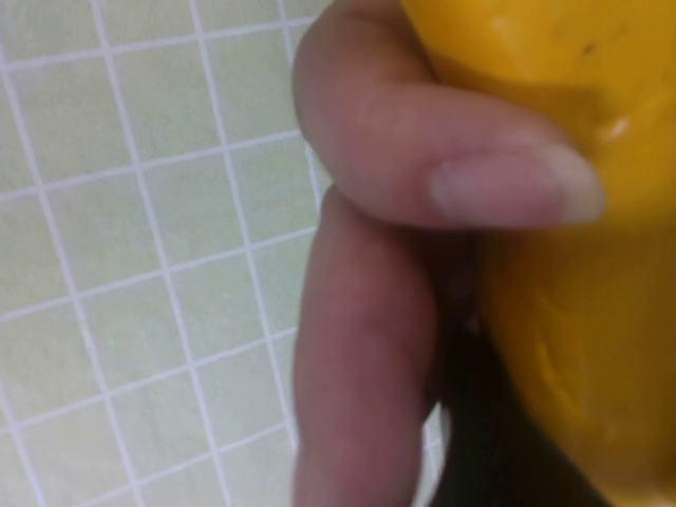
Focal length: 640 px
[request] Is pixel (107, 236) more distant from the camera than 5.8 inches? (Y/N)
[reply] Y
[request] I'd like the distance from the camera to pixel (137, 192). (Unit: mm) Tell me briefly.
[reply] The z-distance from the camera to pixel (137, 192) is 341 millimeters.
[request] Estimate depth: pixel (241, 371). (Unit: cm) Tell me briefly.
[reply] The range from the camera to pixel (241, 371) is 37.2 centimeters.
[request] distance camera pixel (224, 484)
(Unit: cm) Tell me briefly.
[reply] The camera is separated from pixel (224, 484) by 36.7 centimeters.
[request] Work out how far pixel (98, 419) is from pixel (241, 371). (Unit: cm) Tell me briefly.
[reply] Taking depth into account, pixel (98, 419) and pixel (241, 371) are 8.0 centimeters apart.
